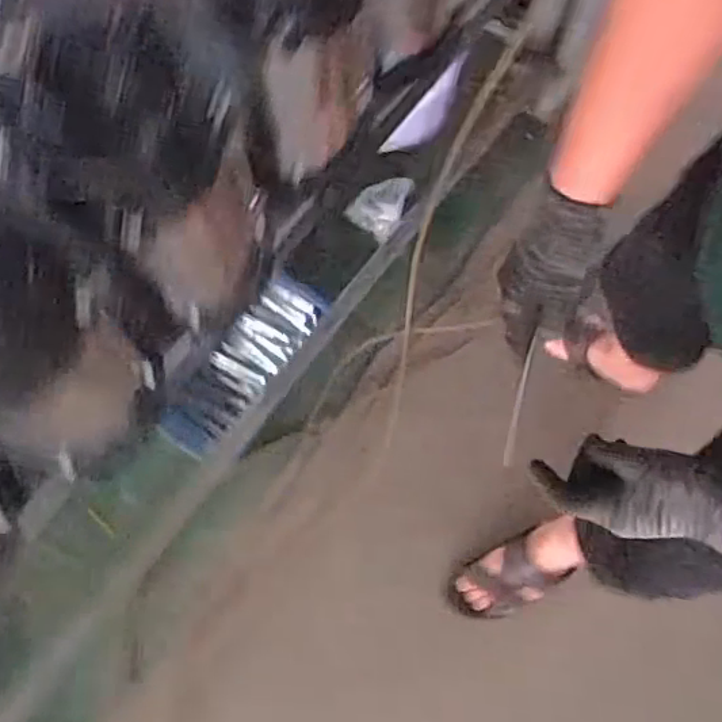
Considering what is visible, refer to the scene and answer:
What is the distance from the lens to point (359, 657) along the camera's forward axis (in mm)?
1135

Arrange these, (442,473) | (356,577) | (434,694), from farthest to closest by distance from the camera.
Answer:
(442,473) → (356,577) → (434,694)

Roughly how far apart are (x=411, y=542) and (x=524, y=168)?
698 millimetres

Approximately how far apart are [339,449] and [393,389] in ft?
0.505

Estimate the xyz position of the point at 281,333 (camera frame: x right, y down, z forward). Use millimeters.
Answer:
(-146, -50, 1381)

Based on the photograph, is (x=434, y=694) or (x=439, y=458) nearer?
(x=434, y=694)

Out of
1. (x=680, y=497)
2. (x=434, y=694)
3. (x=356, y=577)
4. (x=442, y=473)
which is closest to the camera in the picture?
(x=680, y=497)

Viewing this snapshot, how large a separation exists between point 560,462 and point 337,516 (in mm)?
410

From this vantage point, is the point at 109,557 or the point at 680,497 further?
the point at 109,557

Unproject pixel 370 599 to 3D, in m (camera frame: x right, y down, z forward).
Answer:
(0.015, 0.386, 1.222)

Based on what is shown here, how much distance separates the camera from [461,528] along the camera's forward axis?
52.21 inches

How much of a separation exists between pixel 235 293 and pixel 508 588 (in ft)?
2.855

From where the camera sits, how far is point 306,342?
4.544 ft

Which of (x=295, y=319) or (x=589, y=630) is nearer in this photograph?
(x=589, y=630)

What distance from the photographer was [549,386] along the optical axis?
1.392 m

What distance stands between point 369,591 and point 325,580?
2.87 inches

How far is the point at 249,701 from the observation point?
1.030 m

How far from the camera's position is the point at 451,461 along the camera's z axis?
1382 mm

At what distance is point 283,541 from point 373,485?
0.192 m

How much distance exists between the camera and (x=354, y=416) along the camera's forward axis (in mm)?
1389

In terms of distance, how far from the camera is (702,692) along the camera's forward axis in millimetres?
1112

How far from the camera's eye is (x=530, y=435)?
1381 mm

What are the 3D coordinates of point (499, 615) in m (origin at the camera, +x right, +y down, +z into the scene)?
(0.235, 0.433, 1.284)
